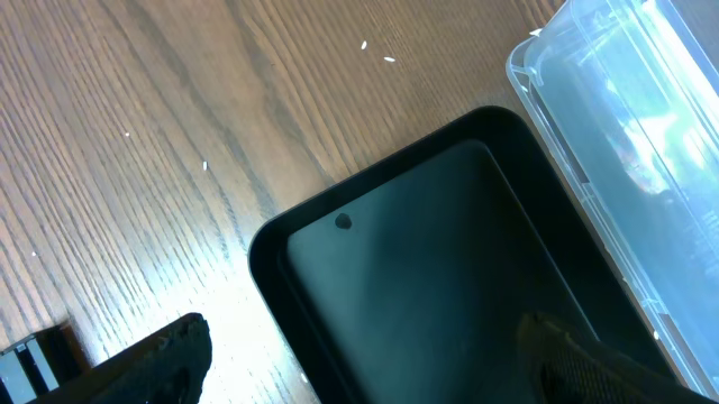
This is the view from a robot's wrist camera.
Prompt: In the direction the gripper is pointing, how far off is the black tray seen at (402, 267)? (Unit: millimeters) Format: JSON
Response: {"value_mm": 134}

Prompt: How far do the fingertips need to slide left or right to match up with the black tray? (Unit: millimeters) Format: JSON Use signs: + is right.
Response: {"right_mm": 29}

